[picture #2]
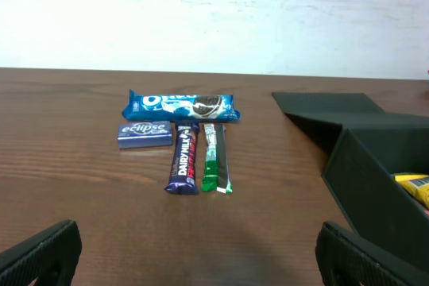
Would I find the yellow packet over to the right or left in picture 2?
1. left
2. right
2
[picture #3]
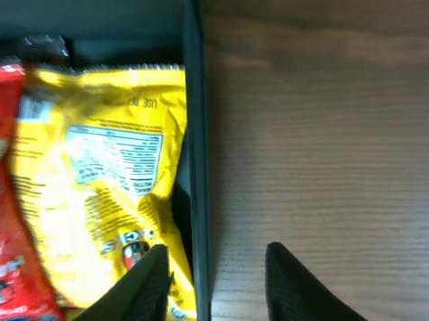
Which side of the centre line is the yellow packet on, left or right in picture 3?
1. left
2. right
1
